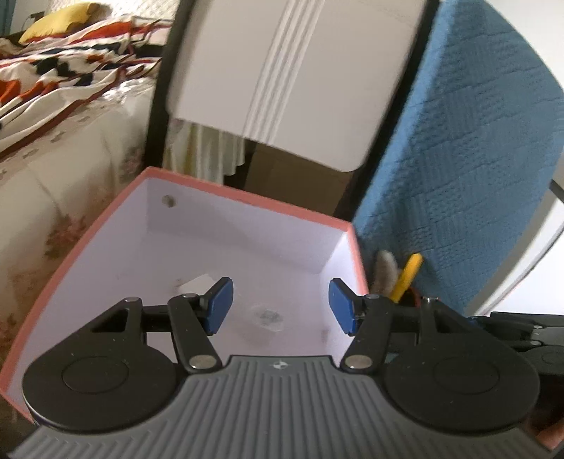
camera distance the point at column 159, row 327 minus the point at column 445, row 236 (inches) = -11.6
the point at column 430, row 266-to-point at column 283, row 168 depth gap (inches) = 26.7
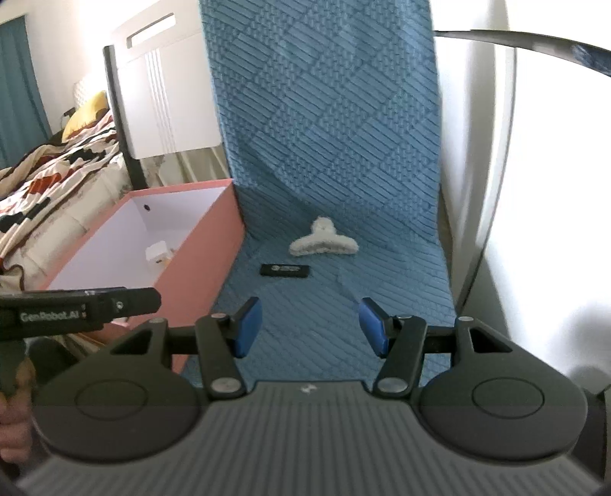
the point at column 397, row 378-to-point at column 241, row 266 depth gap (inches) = 15.3
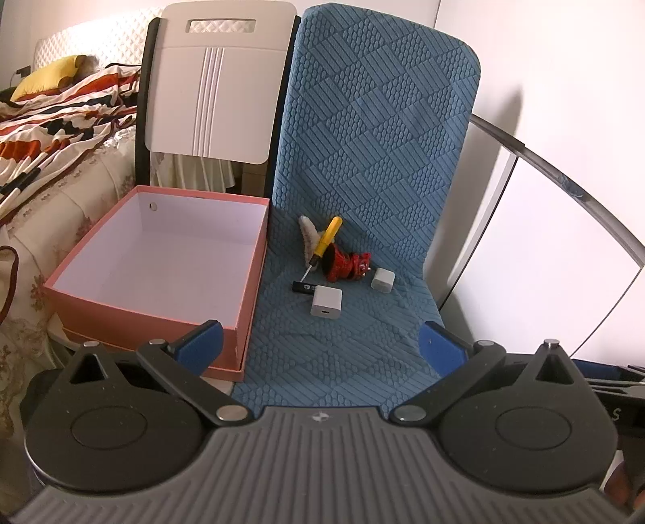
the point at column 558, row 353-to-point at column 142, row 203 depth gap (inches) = 20.2
